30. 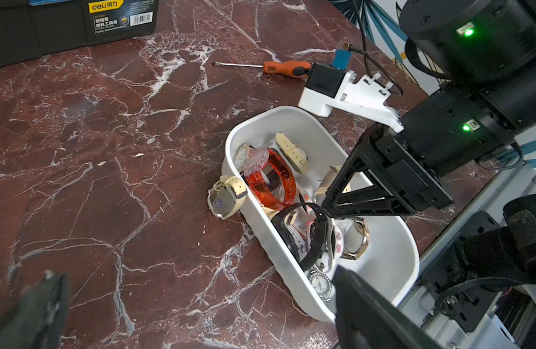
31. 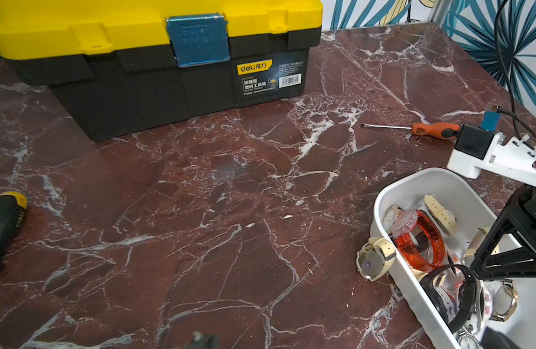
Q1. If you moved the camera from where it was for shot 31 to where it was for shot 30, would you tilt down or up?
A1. down

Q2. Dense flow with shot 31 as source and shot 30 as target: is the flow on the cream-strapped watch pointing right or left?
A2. left

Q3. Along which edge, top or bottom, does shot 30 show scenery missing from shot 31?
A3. bottom

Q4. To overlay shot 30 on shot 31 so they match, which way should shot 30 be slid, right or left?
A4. right

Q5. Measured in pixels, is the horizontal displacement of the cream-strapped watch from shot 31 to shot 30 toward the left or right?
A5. left

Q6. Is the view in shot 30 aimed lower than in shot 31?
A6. yes

